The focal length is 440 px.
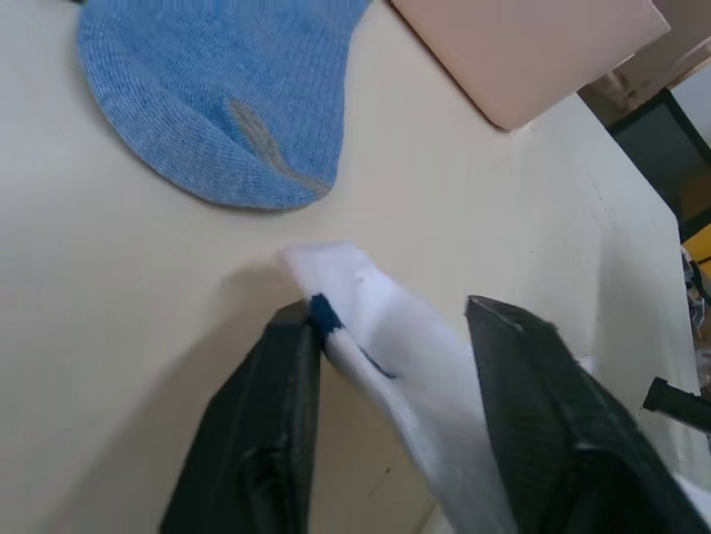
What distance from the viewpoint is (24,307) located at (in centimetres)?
8.6

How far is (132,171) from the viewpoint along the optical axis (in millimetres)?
109

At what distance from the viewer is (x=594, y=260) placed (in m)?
0.305

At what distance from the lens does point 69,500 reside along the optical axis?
80 millimetres

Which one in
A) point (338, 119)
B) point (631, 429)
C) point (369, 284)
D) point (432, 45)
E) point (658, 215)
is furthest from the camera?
point (658, 215)

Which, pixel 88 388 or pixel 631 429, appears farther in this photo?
pixel 88 388

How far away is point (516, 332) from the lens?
0.245ft

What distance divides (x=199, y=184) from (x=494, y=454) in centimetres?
9.3

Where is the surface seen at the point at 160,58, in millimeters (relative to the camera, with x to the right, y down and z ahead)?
(-54, -56, 119)

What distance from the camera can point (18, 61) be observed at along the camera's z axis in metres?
0.103

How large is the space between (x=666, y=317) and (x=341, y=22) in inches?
13.38

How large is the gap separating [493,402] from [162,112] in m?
0.101

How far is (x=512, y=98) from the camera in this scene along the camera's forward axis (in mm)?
272

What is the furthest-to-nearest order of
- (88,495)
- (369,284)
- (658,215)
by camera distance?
1. (658,215)
2. (369,284)
3. (88,495)

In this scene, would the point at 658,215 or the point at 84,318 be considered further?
the point at 658,215

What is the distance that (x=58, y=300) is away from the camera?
0.090m

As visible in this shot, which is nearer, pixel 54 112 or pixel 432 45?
pixel 54 112

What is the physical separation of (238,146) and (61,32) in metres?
0.052

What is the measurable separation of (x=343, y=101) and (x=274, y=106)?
44 millimetres

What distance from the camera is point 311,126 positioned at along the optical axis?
15.6 cm

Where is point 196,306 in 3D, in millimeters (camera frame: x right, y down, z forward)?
(-39, 10, 107)

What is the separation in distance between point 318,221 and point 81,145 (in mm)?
69

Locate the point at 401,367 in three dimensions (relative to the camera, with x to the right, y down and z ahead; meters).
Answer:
(0.010, 0.023, 0.101)
